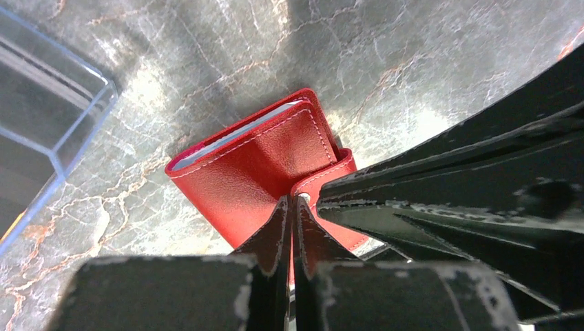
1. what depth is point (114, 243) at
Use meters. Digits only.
0.161
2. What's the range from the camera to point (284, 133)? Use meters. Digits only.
0.137
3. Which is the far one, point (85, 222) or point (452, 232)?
point (85, 222)
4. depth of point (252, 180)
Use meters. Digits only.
0.145
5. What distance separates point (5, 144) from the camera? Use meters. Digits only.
0.116
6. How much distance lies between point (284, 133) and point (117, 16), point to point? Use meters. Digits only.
0.078
